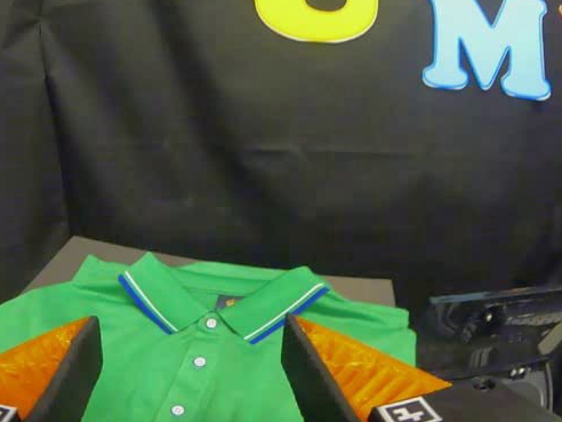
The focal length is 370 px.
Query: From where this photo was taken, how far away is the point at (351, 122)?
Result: 0.840 metres
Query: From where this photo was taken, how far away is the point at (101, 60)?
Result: 0.683 metres
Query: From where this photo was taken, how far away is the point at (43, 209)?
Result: 0.750 metres
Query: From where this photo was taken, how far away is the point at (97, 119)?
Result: 0.753 metres
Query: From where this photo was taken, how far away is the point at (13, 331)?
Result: 0.264 metres
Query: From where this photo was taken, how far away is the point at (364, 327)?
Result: 0.334 metres
